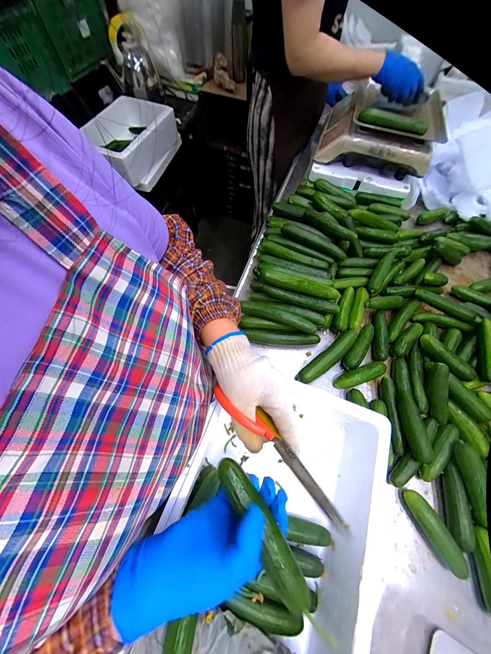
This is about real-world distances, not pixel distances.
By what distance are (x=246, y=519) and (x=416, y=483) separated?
1.278 feet

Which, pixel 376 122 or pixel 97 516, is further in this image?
pixel 376 122

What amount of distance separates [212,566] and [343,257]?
0.606 metres

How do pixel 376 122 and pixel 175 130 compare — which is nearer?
pixel 376 122

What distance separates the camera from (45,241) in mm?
143

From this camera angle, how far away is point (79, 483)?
14.7cm

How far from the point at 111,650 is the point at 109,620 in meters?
0.023

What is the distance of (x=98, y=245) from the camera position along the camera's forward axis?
16.3 cm

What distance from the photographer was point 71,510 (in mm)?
141

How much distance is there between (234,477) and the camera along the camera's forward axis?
235 mm

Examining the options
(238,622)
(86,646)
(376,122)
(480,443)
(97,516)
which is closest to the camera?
(97,516)

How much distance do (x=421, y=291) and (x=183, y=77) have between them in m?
1.702

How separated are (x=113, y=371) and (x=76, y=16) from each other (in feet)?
5.421

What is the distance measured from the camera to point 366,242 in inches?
24.15

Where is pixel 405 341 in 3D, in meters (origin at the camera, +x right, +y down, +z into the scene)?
(0.353, 0.032, 0.494)

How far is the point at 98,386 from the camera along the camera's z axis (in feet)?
0.531

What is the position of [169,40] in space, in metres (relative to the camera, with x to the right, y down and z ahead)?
(-0.406, -1.531, 1.195)

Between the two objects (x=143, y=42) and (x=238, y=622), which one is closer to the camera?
(x=238, y=622)

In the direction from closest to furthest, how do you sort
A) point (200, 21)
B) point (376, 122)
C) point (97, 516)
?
point (97, 516), point (376, 122), point (200, 21)

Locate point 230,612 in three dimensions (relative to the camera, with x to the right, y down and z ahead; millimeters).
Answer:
(-20, 385, 302)

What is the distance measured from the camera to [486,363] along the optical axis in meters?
0.457

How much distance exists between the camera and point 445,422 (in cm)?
44.0

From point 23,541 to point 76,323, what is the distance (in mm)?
125
